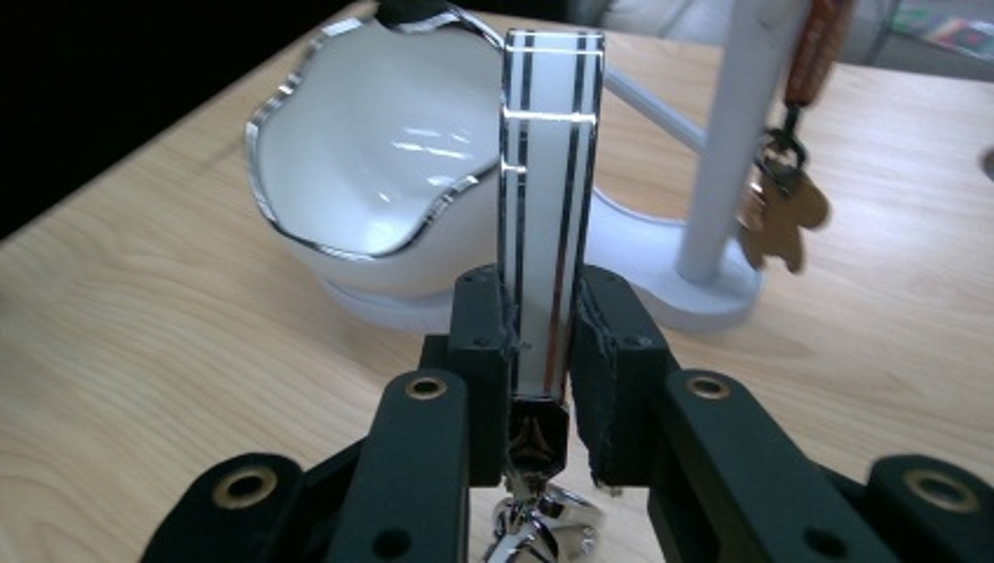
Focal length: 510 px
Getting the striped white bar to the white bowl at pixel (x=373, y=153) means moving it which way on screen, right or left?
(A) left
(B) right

A

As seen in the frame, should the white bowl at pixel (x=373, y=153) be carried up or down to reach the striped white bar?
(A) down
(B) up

A

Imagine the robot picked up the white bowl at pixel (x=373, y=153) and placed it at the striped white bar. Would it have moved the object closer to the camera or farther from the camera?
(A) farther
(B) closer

B

